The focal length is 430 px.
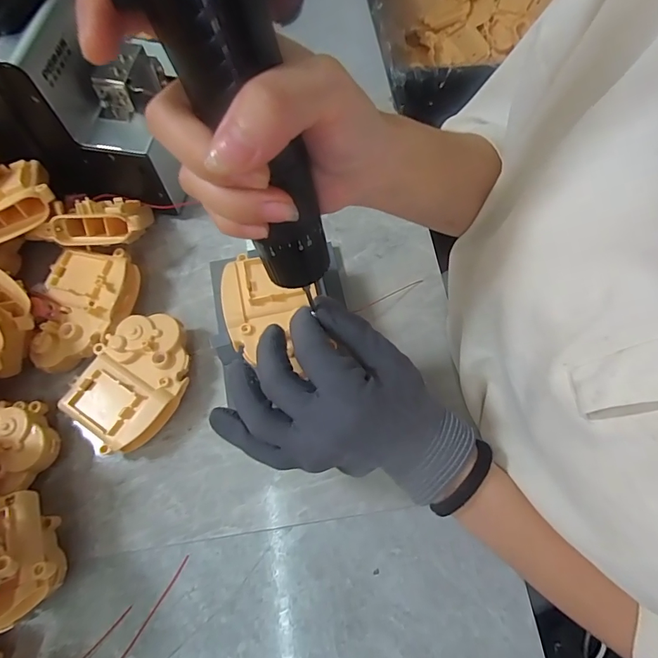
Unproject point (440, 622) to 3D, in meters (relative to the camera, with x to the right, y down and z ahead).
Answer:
(0.074, 0.196, 0.287)

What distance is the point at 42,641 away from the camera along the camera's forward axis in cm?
28.6

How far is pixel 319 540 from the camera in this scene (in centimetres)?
30.6

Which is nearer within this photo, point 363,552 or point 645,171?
point 645,171

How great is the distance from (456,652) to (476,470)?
0.134 m

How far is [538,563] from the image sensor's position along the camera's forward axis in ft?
0.833

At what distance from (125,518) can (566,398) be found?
0.301 m

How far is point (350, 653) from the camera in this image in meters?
0.281

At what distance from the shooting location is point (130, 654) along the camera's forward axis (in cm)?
28.2

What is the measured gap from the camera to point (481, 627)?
0.936 feet

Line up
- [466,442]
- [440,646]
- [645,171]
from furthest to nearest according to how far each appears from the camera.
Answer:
[440,646]
[466,442]
[645,171]

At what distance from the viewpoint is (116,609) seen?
291 millimetres

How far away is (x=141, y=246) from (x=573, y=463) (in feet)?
1.205

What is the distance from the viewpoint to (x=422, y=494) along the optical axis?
0.255m

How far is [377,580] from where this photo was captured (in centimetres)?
29.6

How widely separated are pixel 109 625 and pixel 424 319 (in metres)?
0.319

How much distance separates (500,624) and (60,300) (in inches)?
15.67

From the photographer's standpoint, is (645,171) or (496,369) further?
(496,369)

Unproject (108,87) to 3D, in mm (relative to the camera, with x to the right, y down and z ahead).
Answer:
(-169, -185, 328)

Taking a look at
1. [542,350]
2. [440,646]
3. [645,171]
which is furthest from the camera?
[440,646]

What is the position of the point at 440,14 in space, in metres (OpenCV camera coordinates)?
(0.170, -0.480, 0.654)

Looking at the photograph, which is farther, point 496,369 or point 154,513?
point 154,513

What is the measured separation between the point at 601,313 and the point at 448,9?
67.8cm
